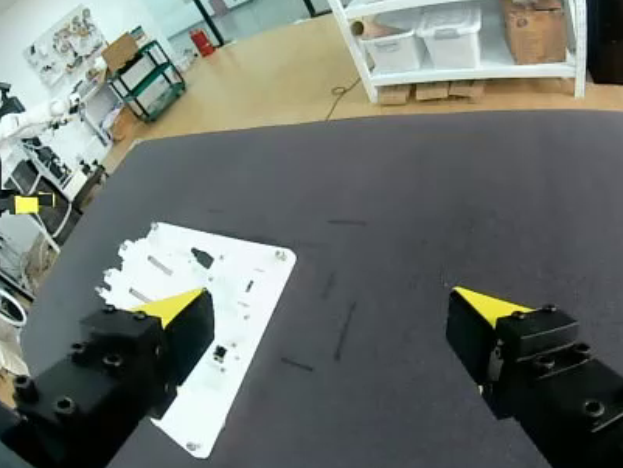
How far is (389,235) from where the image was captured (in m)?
0.33

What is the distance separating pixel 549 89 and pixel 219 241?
146.6cm

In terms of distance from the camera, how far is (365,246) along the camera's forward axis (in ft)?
1.11

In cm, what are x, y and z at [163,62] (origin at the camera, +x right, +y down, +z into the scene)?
(-156.5, -166.3, 279.3)

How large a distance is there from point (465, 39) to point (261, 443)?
56.75 inches

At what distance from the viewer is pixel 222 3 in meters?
2.79

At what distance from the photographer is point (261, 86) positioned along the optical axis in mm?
2220

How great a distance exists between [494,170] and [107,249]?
68.5cm

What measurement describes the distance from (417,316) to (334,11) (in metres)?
1.43

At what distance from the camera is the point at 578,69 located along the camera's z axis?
89.1 centimetres

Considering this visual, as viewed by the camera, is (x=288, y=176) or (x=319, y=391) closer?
(x=319, y=391)

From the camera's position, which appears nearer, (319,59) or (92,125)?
(319,59)

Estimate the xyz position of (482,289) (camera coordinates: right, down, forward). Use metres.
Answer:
(0.145, 0.053, 0.256)

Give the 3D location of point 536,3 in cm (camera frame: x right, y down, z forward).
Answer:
(89.4, -88.8, 83.5)

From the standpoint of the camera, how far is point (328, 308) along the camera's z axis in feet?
1.04

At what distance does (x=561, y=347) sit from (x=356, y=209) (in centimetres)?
31.3

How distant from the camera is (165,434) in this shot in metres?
0.30

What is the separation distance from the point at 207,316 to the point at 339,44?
7.986 feet

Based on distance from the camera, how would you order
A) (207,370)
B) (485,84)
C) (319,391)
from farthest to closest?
(485,84)
(207,370)
(319,391)

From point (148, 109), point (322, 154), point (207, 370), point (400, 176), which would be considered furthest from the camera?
point (148, 109)

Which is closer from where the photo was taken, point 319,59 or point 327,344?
point 327,344

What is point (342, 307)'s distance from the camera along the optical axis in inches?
12.29

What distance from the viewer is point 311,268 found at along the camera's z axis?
353mm
